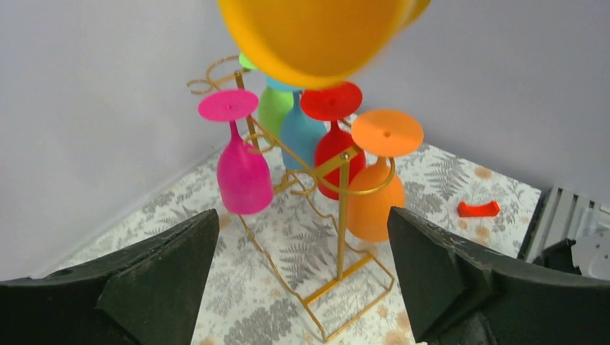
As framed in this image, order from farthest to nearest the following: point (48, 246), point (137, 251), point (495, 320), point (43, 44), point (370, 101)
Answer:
point (370, 101)
point (48, 246)
point (43, 44)
point (137, 251)
point (495, 320)

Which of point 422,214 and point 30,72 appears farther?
point 422,214

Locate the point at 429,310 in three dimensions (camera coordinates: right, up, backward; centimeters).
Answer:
(4.0, -4.4, -10.0)

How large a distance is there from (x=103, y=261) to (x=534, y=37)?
731 millimetres

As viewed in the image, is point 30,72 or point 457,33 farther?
point 457,33

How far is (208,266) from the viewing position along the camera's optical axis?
0.14 metres

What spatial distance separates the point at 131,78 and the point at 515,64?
29.58 inches

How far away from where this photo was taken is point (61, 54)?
0.49 meters

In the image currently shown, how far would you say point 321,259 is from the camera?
603 mm

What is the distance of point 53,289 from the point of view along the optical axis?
54 millimetres

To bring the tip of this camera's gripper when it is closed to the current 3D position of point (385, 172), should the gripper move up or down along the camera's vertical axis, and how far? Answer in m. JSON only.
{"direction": "up", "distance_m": 0.023}

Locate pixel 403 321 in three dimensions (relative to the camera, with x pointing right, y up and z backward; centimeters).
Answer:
(16.4, -24.6, -51.8)

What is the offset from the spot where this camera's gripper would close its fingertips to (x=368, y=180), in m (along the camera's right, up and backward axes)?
(0.078, 0.013, -0.229)

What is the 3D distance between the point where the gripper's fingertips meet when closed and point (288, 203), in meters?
0.55

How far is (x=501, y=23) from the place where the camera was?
22.94 inches

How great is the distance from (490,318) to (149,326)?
87mm

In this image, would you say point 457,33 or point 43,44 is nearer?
point 43,44

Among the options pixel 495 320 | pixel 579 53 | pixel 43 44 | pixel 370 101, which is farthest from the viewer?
pixel 370 101

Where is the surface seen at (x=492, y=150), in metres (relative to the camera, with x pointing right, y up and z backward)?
(0.451, 0.061, -0.745)

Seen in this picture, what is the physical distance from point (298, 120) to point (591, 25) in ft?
1.68

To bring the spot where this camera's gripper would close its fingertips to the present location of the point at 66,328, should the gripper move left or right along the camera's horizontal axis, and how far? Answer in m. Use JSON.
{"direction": "left", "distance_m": 0.043}

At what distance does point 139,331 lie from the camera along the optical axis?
81 mm

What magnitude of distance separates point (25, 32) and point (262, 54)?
1.697 ft

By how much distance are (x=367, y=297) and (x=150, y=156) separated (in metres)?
0.55

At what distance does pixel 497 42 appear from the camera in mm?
605

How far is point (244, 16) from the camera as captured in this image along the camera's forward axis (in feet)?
0.44

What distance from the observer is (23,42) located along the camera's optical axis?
44.8 centimetres
